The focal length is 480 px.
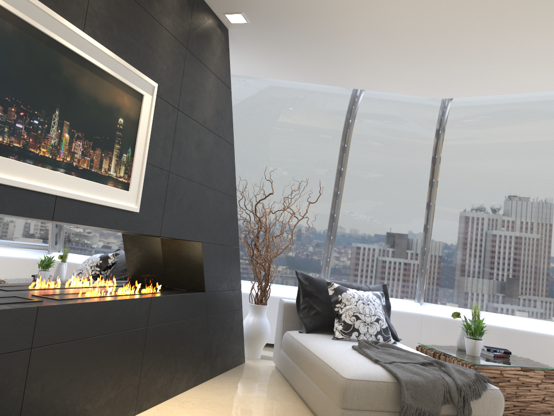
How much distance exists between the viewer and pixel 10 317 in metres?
2.09

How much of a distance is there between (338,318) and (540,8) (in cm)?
284

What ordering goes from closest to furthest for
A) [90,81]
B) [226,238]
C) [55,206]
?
[55,206], [90,81], [226,238]

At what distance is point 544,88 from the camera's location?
14.2 ft

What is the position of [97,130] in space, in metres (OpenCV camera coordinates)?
(-0.94, -0.41, 2.52)

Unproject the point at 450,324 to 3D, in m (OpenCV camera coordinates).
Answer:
(2.08, 1.39, 5.74)

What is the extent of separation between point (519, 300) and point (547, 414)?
183 centimetres

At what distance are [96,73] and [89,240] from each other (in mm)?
1123

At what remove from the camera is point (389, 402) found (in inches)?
120

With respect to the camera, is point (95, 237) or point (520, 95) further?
point (520, 95)

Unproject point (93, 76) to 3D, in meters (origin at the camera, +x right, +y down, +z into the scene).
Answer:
(-0.94, -0.67, 2.45)

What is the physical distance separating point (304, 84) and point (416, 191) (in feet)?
6.53

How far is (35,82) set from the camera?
83.0 inches

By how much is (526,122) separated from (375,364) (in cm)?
364

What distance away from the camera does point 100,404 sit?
2736 mm

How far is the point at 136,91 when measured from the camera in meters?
2.81

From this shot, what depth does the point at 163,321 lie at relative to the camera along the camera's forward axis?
10.9 ft

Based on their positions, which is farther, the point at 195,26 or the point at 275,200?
the point at 275,200

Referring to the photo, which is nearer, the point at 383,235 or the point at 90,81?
the point at 90,81

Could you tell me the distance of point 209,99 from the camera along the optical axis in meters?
3.71

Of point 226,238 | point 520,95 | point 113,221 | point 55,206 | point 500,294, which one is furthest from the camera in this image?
point 500,294

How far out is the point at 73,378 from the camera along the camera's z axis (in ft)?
8.22

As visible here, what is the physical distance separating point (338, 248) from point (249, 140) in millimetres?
1828
